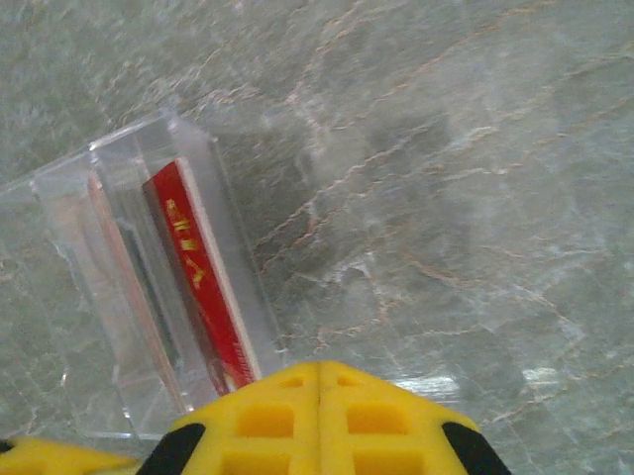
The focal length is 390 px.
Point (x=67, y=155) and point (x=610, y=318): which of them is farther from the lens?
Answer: Point (x=67, y=155)
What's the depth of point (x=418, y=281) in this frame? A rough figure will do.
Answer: 16 cm
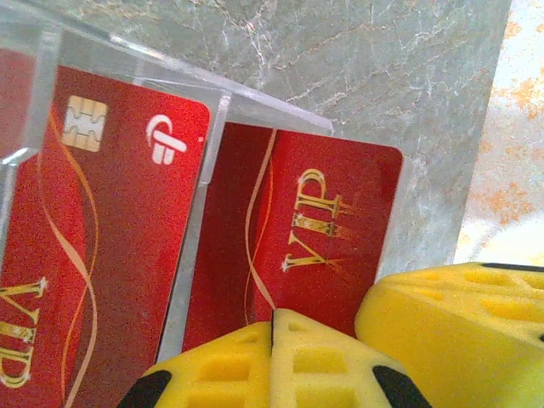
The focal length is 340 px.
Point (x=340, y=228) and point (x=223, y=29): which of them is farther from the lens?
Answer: Point (x=223, y=29)
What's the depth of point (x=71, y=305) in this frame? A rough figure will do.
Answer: 8 cm
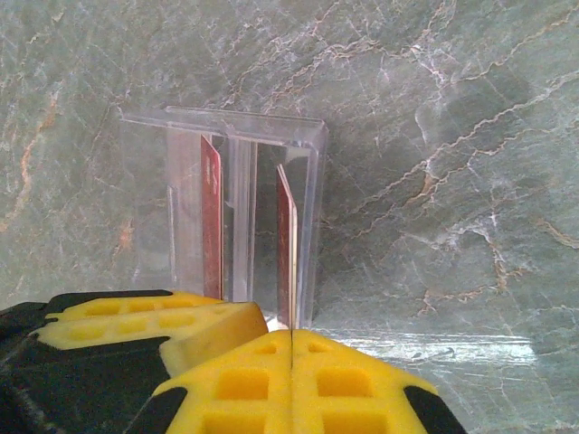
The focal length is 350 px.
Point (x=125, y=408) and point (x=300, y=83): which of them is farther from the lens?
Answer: Point (x=300, y=83)
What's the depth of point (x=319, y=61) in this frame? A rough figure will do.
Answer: 15 cm
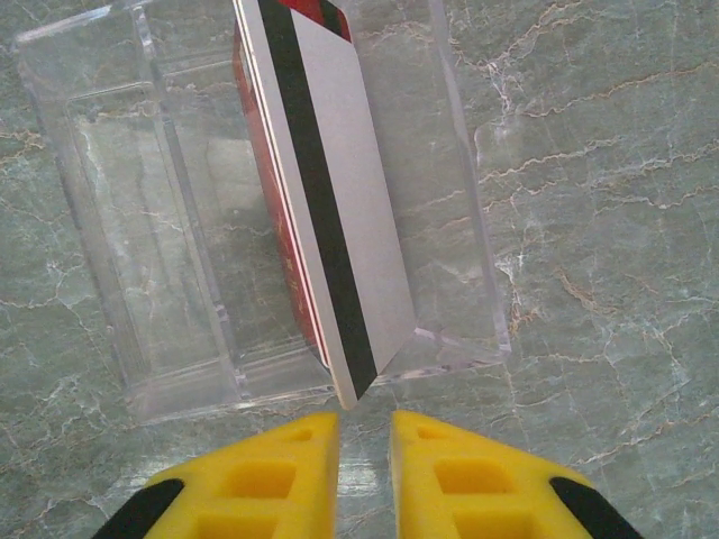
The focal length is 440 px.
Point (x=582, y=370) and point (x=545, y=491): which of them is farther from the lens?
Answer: Point (x=582, y=370)
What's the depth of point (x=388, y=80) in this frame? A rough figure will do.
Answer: 16 cm
